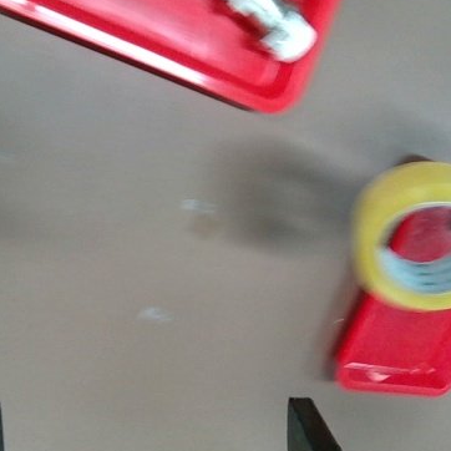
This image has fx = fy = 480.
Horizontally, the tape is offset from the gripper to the right.
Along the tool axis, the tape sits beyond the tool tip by 0.276 metres.
